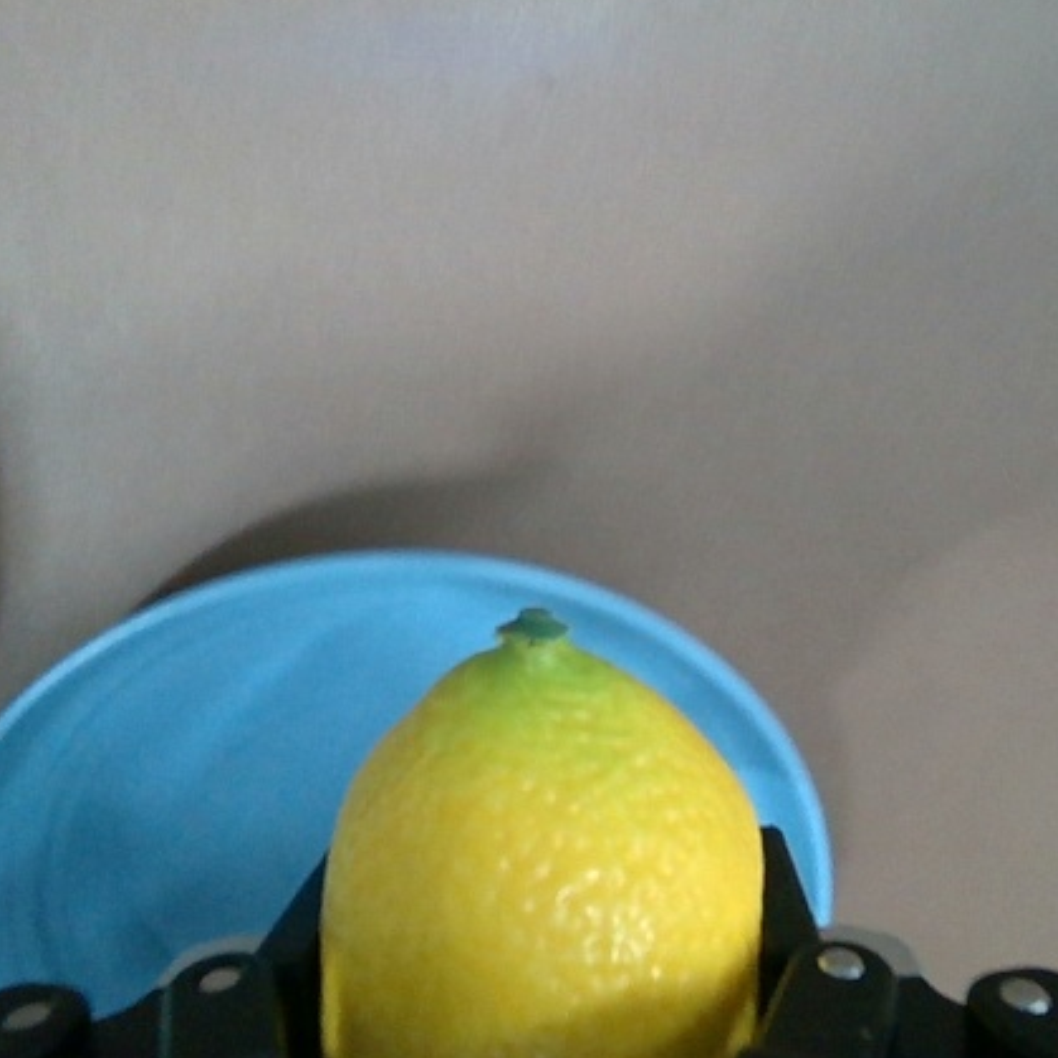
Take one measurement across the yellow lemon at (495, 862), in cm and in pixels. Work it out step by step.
Real size ≈ 5.7 cm
Endpoints: (329, 862), (763, 862)
Size in pixels = 763 - 329 = 434 px
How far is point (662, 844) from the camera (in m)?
0.118
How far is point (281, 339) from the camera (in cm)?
19.2
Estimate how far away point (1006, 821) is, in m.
0.265
